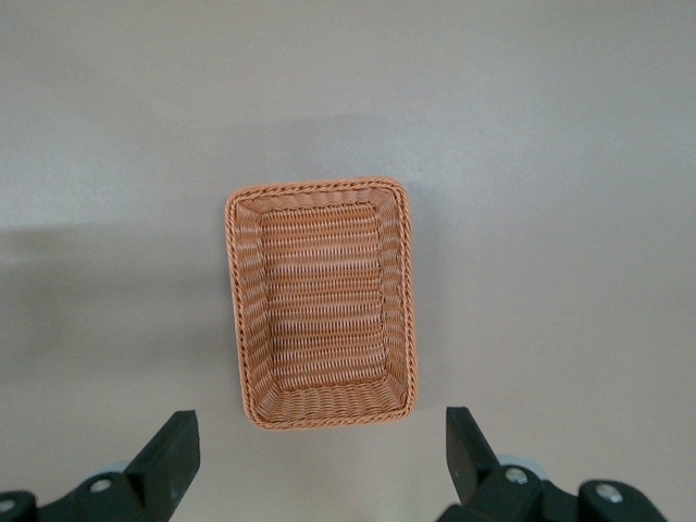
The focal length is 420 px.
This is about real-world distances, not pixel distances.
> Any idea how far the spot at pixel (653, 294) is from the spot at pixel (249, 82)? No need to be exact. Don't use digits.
sixty-seven centimetres
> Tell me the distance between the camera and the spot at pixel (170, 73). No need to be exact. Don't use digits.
fifty-nine centimetres
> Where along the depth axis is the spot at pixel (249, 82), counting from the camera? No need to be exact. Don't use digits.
fifty-nine centimetres
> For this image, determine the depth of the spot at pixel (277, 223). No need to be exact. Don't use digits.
sixty-one centimetres
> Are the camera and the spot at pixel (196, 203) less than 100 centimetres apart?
yes
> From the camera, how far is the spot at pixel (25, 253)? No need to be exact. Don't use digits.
sixty-two centimetres
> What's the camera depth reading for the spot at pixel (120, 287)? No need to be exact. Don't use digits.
sixty-three centimetres
